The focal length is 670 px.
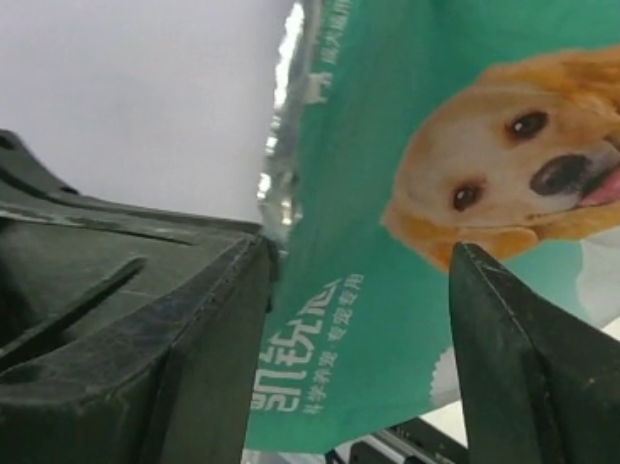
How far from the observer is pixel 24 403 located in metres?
0.048

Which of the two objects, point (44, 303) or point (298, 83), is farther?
point (44, 303)

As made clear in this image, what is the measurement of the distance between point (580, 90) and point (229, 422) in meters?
0.138

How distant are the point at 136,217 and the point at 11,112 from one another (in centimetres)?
44.7

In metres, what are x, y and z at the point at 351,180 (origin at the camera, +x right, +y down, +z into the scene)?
(0.011, -0.014, 0.176)

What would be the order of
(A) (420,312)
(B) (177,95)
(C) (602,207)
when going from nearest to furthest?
1. (C) (602,207)
2. (A) (420,312)
3. (B) (177,95)

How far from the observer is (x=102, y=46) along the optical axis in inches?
23.93

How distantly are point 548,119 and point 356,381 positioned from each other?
0.133 m

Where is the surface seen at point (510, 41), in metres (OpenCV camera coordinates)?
(0.052, -0.049, 0.166)

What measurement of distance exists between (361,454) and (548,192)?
1.672ft

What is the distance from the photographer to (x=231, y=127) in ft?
2.344

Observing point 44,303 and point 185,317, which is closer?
point 185,317

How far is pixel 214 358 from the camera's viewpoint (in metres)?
0.102

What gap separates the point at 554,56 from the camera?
0.174 meters

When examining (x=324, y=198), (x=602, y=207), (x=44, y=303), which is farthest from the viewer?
(x=602, y=207)

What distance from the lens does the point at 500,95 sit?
0.594 ft

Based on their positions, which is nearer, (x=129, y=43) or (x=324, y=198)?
(x=324, y=198)

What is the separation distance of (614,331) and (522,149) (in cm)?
32.1

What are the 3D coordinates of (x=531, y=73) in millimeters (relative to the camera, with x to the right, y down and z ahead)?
(61, -44, 177)

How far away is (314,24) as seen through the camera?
132 mm

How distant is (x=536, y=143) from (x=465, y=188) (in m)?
0.026

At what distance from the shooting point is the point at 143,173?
2.195 feet

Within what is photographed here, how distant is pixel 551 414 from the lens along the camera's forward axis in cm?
7.0
